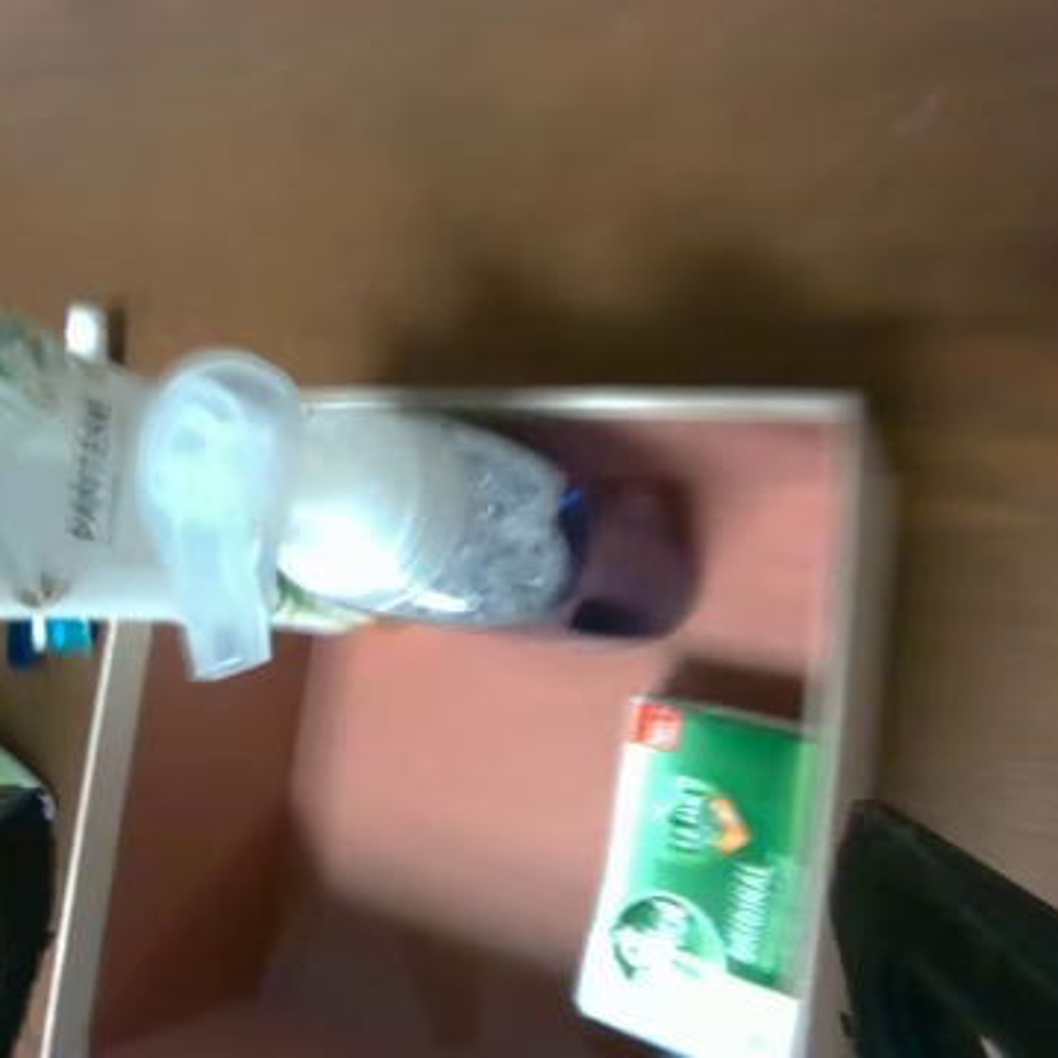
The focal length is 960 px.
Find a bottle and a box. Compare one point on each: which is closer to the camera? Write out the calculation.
Bottle: pixel (445, 527), depth ~ 18.9 cm
Box: pixel (692, 944), depth ~ 23.4 cm
Comparison: 18.9 < 23.4
Closer to the camera: bottle
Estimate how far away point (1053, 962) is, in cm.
6.4
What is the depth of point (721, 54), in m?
0.303
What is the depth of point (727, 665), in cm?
27.0
